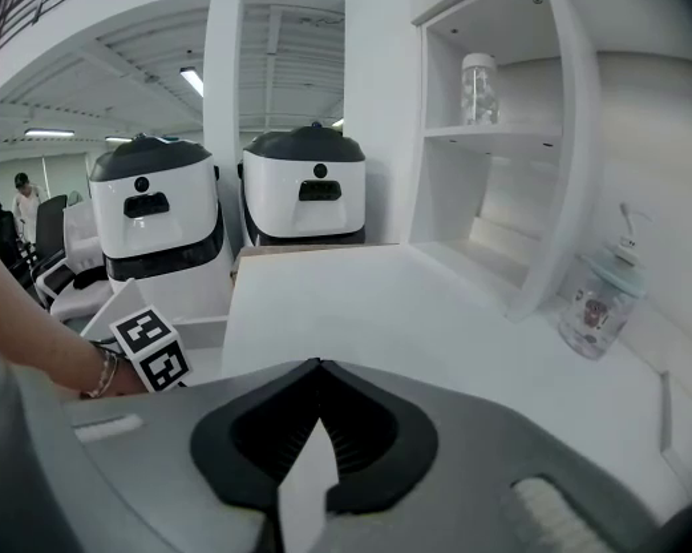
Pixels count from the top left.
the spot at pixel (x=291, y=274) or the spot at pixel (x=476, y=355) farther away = The spot at pixel (x=291, y=274)
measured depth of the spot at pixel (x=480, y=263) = 383 mm
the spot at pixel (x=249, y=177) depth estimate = 674 mm
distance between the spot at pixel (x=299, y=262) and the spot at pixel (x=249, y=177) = 561 mm
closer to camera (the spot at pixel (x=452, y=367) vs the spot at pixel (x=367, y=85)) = The spot at pixel (x=452, y=367)
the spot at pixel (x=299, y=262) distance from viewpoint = 359 mm
